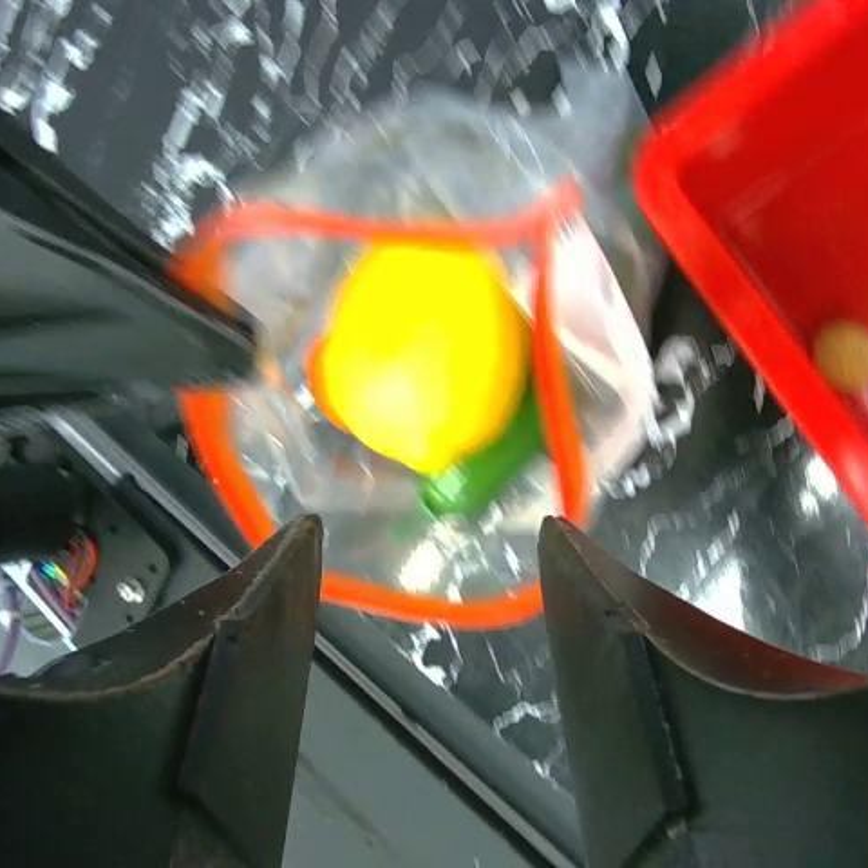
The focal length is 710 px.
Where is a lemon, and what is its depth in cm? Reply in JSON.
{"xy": [424, 362], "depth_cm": 21.9}
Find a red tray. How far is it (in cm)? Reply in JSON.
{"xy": [825, 185], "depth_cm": 26.7}
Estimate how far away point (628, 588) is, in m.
0.10
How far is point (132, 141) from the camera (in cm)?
43.3
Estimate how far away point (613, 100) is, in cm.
30.6
